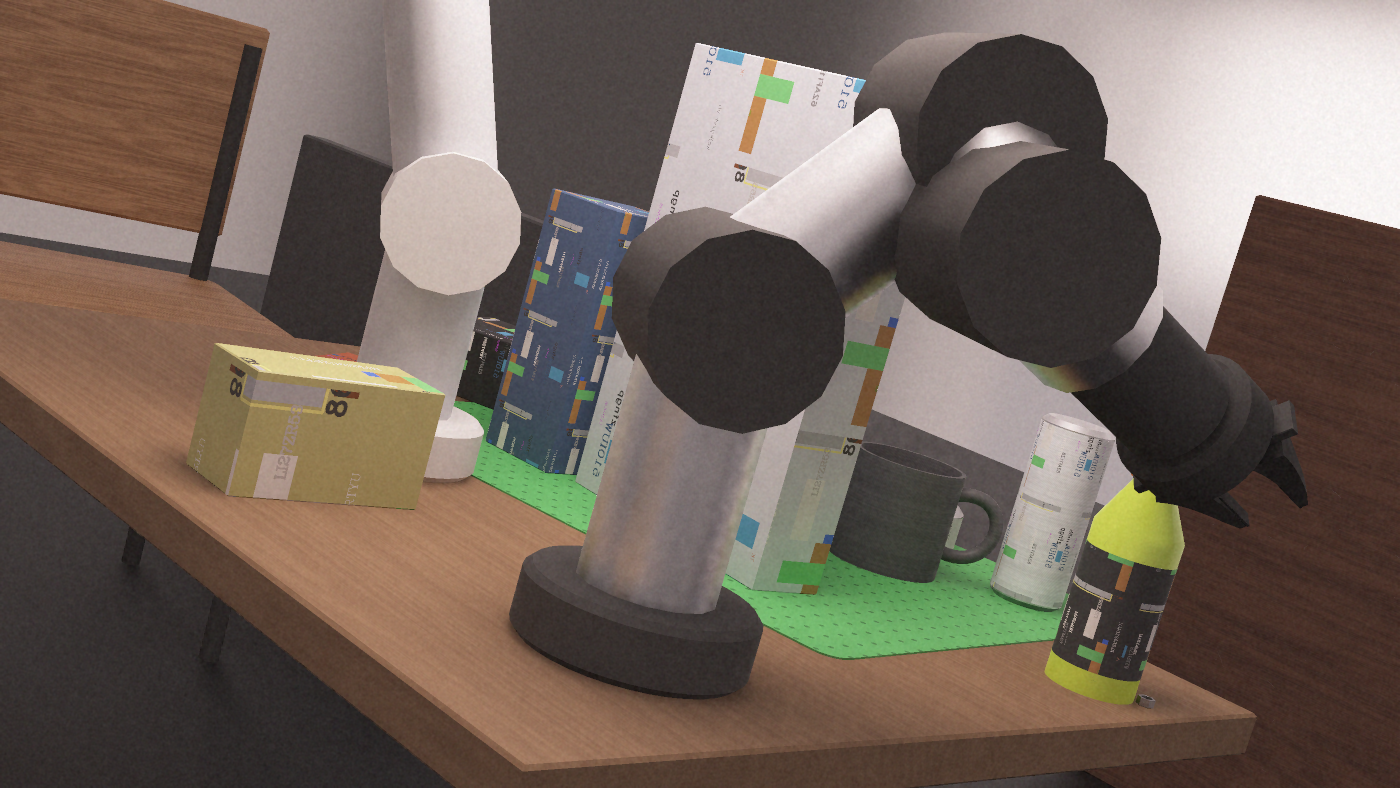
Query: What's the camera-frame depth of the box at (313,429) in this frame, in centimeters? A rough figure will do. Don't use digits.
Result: Ninety-eight centimetres.
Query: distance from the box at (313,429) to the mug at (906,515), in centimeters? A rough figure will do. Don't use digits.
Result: Forty-three centimetres.
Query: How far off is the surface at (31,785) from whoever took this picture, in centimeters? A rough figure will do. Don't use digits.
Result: One hundred ninety-three centimetres.
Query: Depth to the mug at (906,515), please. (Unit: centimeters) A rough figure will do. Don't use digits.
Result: One hundred twenty-one centimetres.
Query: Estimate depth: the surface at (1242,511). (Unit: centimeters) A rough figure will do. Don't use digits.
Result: Ninety-five centimetres.
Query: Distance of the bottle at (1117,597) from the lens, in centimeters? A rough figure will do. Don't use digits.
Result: One hundred four centimetres.
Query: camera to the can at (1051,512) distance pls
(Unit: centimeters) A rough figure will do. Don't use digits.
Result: One hundred twenty-two centimetres.
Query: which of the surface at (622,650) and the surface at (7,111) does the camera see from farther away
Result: The surface at (7,111).
